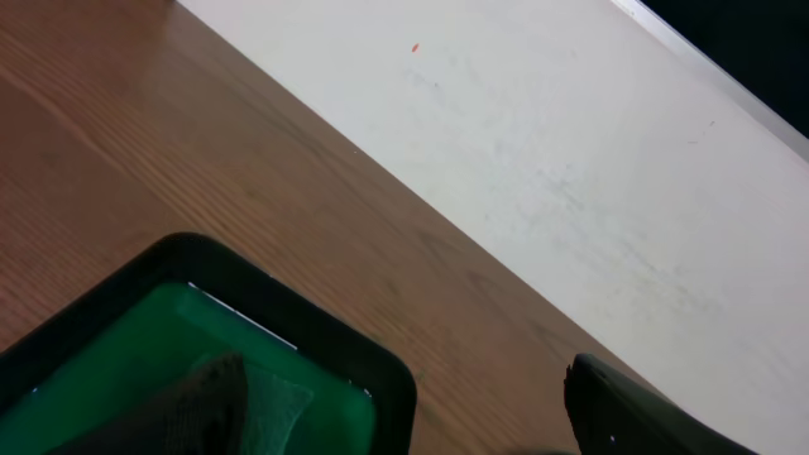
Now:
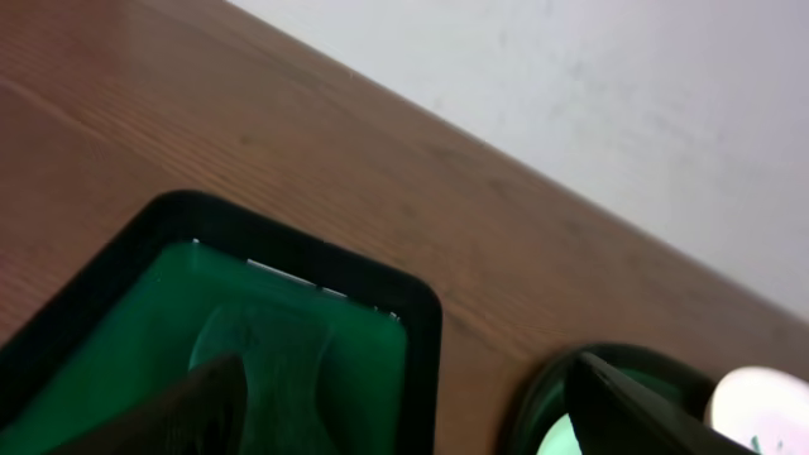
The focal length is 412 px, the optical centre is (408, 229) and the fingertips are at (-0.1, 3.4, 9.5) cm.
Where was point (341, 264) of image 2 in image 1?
[326, 331]
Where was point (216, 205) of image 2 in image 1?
[221, 253]
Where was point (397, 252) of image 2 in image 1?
[375, 327]
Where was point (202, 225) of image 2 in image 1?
[202, 270]
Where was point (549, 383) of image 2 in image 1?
out of view
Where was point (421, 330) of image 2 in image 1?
[391, 411]
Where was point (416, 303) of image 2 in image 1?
[390, 383]
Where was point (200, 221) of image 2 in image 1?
[200, 265]
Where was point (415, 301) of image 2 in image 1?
[389, 380]
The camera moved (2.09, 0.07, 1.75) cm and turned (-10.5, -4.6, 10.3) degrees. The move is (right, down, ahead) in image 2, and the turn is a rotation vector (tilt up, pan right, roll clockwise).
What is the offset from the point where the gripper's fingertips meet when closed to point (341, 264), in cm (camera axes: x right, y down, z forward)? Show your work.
Match in image 1: (326, 331)
Lens distortion: small
With the camera's turn undone = (326, 331) rotated by (10.5, 4.6, -10.3) degrees = (374, 263)
Shift in x = 374 - 341 = 33 px
Pixels from centre = 374 - 408 = -34 px
Depth = (focal length · move right - pixels from centre · move ahead) / shift = (412 · 2.09 - (-34) · 1.75) / 33 = (861.08 - (-59.5)) / 33 = 920.58 / 33 = 27.9 cm
Right of the camera = (x - centre x) · depth / focal length = (341 - 408) · 27.9 / 412 = -4.5 cm
Down from the camera = (y - centre y) · depth / focal length = (264 - 229) · 27.9 / 412 = 2.4 cm
Offset = (right, down, depth) - fingertips = (-4.5, 2.4, 27.9) - (-0.1, 3.4, 9.5) = (-4.4, -1.0, 18.4) cm
Between the fingers? no
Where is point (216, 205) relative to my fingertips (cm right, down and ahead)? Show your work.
Match in image 1: (221, 253)
Lens distortion: small
With the camera's turn undone = (221, 253) rotated by (10.5, 4.6, -10.3) degrees = (260, 207)
Shift in x = 260 - 216 = 44 px
Pixels from centre = 260 - 408 = -148 px
Depth = (focal length · move right - pixels from centre · move ahead) / shift = (412 · 2.09 - (-148) · 1.75) / 44 = (861.08 - (-259)) / 44 = 1120.08 / 44 = 25.5 cm
Right of the camera = (x - centre x) · depth / focal length = (216 - 408) · 25.5 / 412 = -11.9 cm
Down from the camera = (y - centre y) · depth / focal length = (205 - 229) · 25.5 / 412 = -1.5 cm
Offset = (right, down, depth) - fingertips = (-11.9, -1.5, 25.5) - (-0.1, 3.4, 9.5) = (-11.8, -4.9, 16.0) cm
Between the fingers? no
